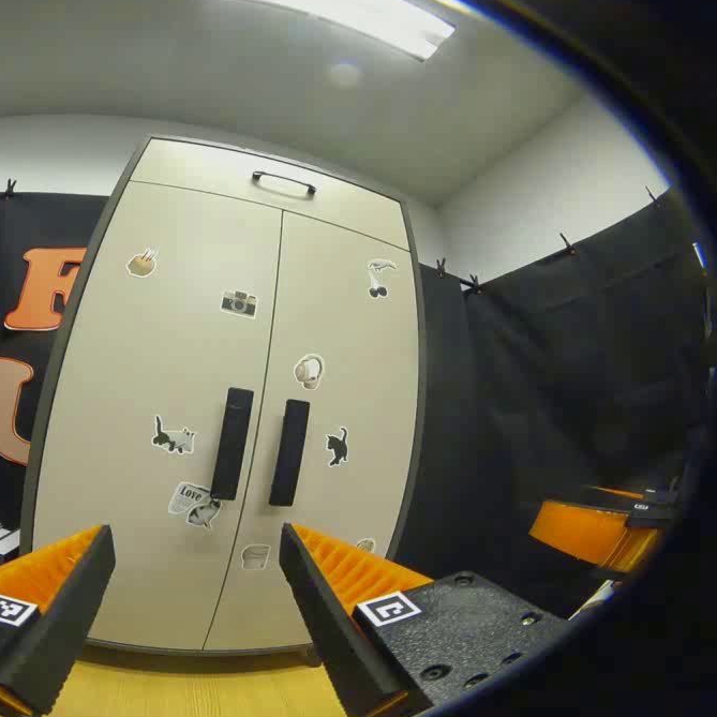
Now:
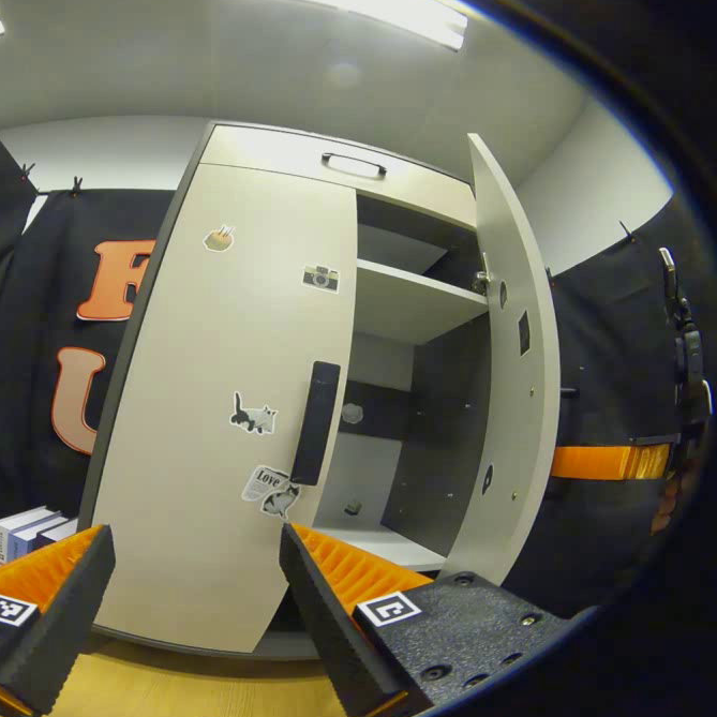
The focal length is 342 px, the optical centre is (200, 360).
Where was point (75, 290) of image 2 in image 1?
[3, 299]
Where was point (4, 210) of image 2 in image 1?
out of view
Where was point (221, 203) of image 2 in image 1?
[147, 224]
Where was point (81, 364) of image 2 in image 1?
[10, 375]
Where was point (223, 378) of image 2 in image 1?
[146, 399]
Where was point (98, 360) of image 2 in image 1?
[26, 371]
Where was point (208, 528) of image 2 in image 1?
[140, 539]
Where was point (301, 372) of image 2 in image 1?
[218, 396]
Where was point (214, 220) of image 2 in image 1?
[139, 243]
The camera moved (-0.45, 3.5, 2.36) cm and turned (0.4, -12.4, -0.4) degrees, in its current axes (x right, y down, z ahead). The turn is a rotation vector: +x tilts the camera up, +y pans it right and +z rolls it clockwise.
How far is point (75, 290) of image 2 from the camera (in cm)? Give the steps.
Match in image 1: (3, 299)
Lens distortion: too large to triangulate
Depth by eye ≈ 104.0 cm
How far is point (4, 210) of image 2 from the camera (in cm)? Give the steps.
Match in image 1: out of view, so can't triangulate
Depth by eye ≈ 91.1 cm
